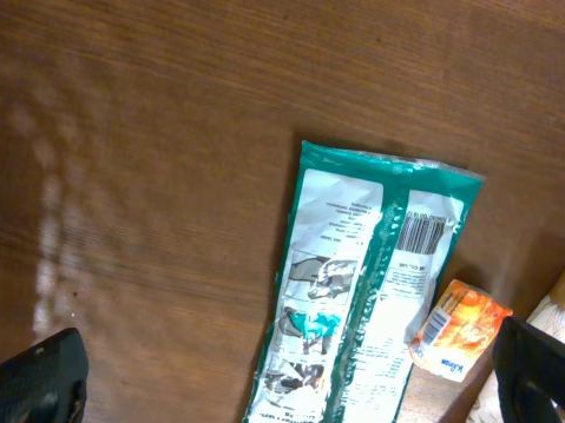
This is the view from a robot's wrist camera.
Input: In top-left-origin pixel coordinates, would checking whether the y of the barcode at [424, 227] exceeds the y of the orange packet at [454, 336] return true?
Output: no
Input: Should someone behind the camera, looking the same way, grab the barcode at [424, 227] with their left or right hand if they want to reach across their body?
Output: left
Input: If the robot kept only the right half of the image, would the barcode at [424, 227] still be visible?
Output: yes
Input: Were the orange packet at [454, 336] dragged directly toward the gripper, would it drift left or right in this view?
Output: left
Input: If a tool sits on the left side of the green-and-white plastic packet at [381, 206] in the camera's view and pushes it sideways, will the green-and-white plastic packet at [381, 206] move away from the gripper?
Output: yes
